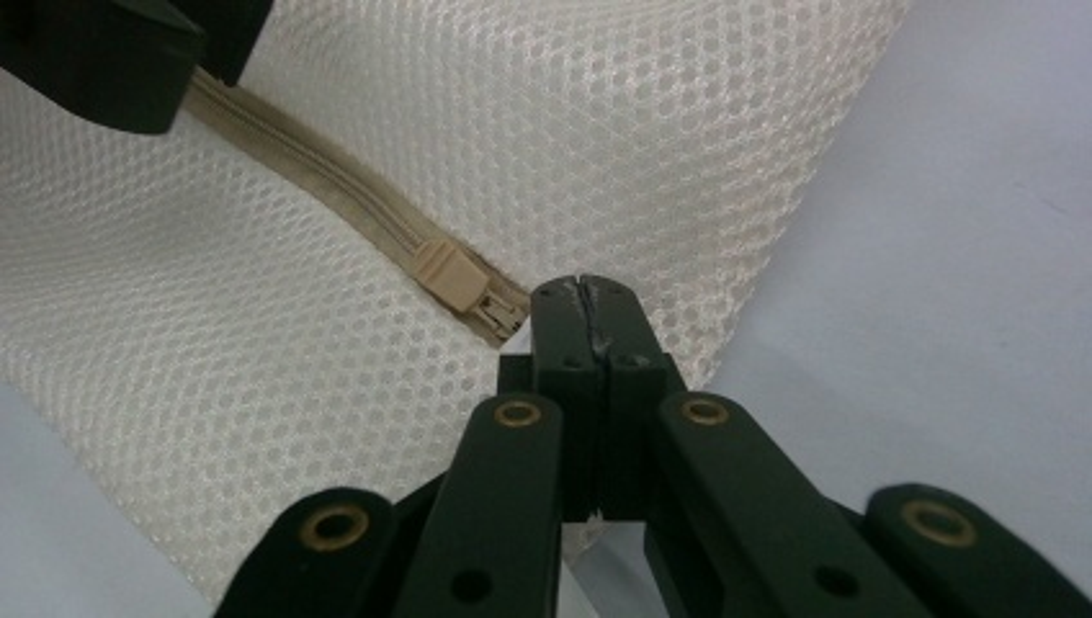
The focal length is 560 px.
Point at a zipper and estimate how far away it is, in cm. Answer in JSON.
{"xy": [480, 294], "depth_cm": 10.2}
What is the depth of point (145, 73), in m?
0.085
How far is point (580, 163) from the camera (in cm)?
9.6
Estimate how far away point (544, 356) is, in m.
0.077
